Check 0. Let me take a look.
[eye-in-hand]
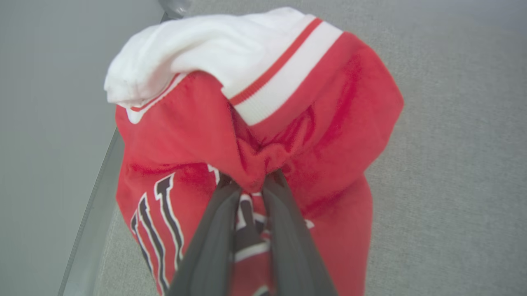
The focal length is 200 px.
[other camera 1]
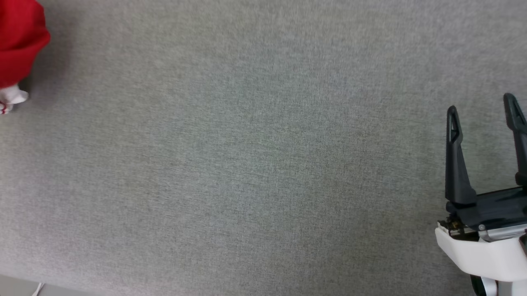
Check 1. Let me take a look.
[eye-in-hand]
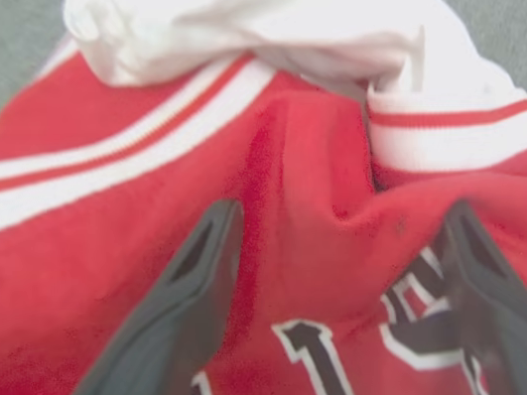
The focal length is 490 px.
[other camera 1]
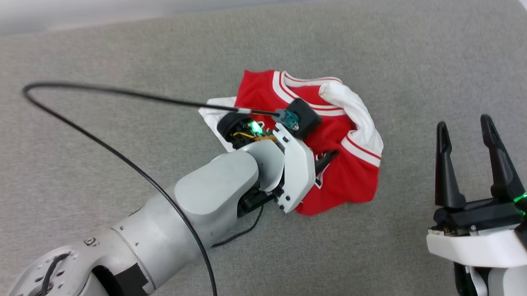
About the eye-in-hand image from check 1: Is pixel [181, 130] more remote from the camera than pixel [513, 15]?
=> no
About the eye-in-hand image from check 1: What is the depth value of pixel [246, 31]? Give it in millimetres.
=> 133 millimetres
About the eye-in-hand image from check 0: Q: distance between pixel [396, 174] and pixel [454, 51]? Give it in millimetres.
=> 158 millimetres
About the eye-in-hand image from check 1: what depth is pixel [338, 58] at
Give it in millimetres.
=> 129 millimetres
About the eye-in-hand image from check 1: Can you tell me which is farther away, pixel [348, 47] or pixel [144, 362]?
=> pixel [348, 47]
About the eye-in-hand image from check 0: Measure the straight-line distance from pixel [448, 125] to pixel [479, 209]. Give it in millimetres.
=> 81 millimetres
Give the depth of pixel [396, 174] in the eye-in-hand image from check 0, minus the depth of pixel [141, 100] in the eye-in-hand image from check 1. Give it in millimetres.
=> 37 millimetres
